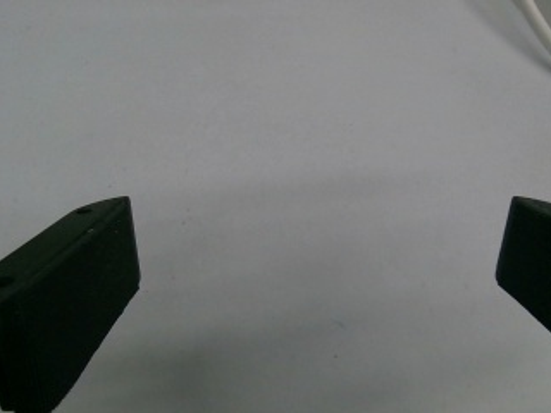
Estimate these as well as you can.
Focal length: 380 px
- So how far away from us is pixel (224,148) in this picture in centimeters? Number only.
= 16.0
- distance camera pixel (338,217)
Use centimeters. Number only.
= 14.9
- Which one is less deep in the scene, pixel (68,57) or pixel (193,317)?
= pixel (193,317)
- Ranking pixel (290,269) and pixel (458,197) by distance from the camera, which comes out farther?
= pixel (458,197)
- please estimate depth for pixel (334,141)
Use centimeters. Number only.
= 16.8
